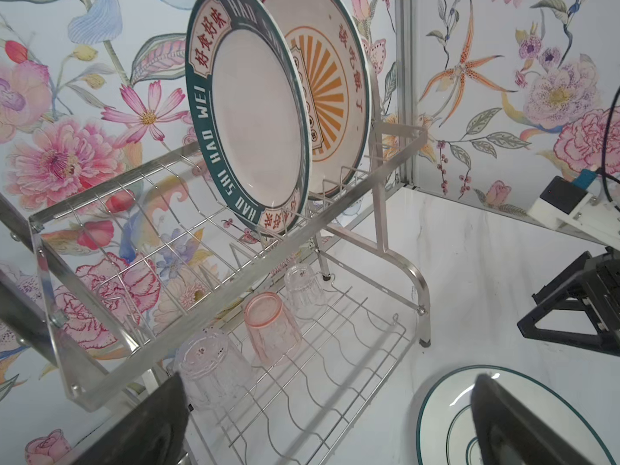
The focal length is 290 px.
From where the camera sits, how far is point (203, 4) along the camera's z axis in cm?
24.7

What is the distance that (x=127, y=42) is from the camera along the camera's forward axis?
15.30 inches

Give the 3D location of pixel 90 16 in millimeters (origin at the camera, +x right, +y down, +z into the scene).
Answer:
(-258, -240, 359)

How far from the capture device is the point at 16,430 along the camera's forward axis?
1.444ft

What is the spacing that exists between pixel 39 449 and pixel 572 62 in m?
1.047

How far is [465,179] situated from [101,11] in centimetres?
78.1

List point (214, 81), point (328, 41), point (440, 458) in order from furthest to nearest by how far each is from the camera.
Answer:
point (440, 458) → point (214, 81) → point (328, 41)

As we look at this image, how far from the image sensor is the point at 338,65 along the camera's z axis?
0.873ft

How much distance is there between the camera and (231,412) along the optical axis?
452 millimetres

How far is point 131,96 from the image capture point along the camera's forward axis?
16.13 inches

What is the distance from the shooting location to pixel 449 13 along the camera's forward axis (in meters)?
0.595

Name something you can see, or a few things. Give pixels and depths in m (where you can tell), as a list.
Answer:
- orange sunburst plate [329,87]: 0.284 m
- pink glass [273,327]
- teal-lettered plate [250,123]: 0.297 m

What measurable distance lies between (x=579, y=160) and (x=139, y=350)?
0.762 meters

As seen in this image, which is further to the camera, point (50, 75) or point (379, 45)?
point (379, 45)

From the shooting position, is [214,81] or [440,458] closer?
[214,81]

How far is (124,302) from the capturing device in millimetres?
486

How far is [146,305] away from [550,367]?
622mm

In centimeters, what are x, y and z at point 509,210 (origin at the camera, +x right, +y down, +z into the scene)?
(50.4, -5.3, 70.0)
